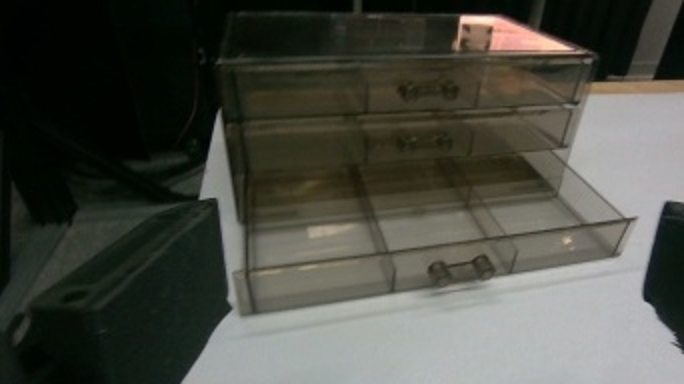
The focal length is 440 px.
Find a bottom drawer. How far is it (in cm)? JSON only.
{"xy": [367, 231], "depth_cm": 28.4}
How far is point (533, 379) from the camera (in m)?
0.203
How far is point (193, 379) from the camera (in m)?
0.193
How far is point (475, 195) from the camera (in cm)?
31.9
